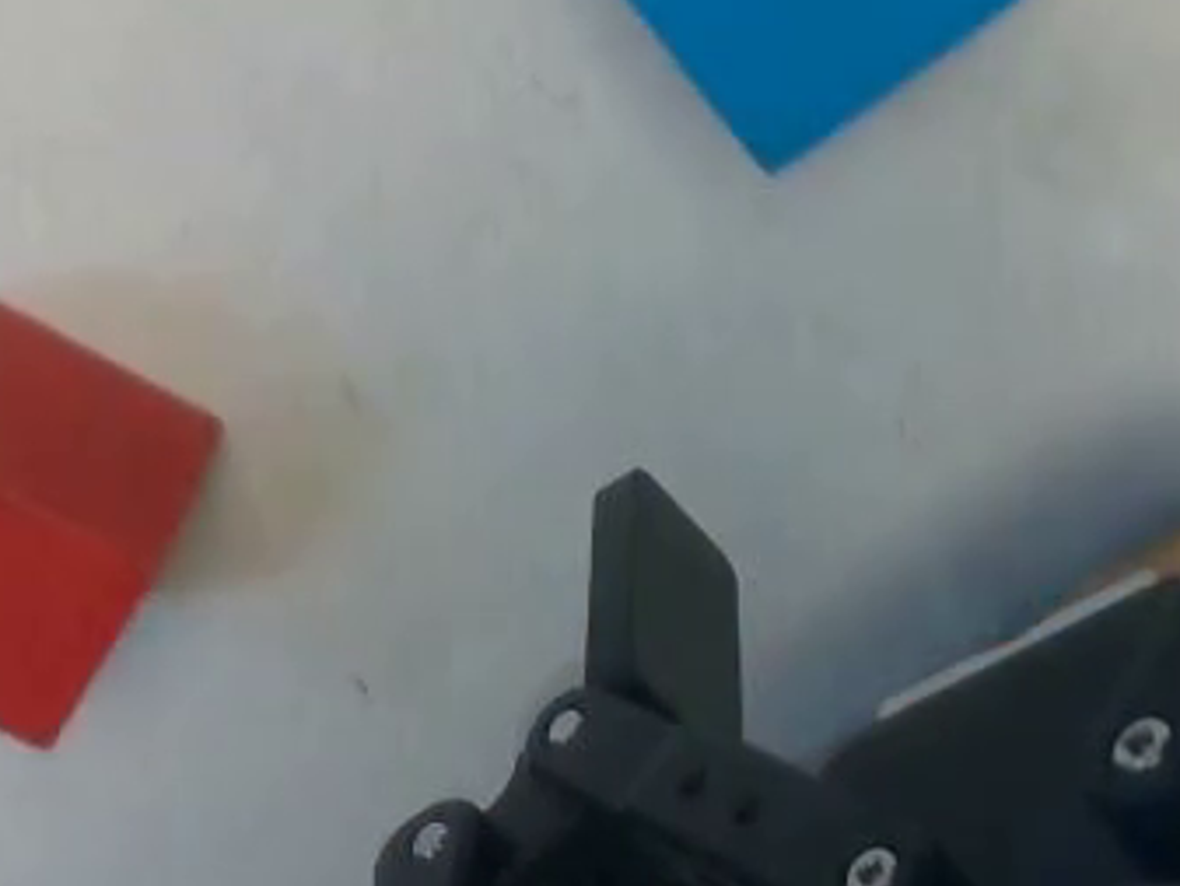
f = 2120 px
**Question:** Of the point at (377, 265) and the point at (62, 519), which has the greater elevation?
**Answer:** the point at (62, 519)

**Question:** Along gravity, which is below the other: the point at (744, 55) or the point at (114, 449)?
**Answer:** the point at (114, 449)

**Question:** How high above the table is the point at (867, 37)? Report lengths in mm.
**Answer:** 49mm

